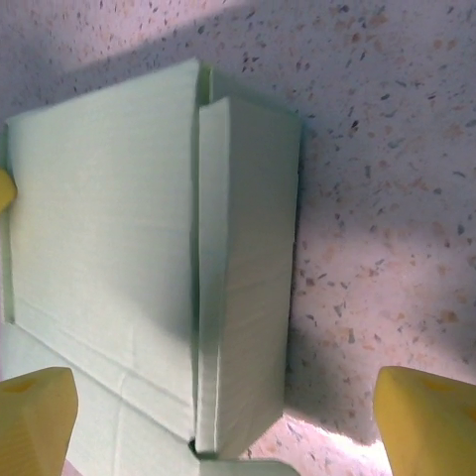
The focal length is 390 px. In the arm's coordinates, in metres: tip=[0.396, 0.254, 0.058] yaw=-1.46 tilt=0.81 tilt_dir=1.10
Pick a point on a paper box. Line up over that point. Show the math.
Paper box: pixel (242, 258)
Going straight down, the gripper lands at: (241, 377)
Error right in the image: about -0.002 m
Error up in the image: about 0.029 m
Image right, in the arm's axes = (cos(yaw), sin(yaw)) = (cos(-1.46), sin(-1.46)) = (0.111, -0.994)
Image up, in the arm's axes = (-sin(yaw), cos(yaw)) = (0.994, 0.111)
Move = error right * image right + error up * image up = -0.002 * (0.111, -0.994) + 0.029 * (0.994, 0.111) = (0.029, 0.005) m
Target = tip + move = (0.396, 0.254) + (0.029, 0.005) = (0.425, 0.259) m
Distance to move = sqrt(0.029^2 + 0.005^2) = 0.029 m
Lined up before the move (within 0.02 m)? 0.029 >= 0.02, so no
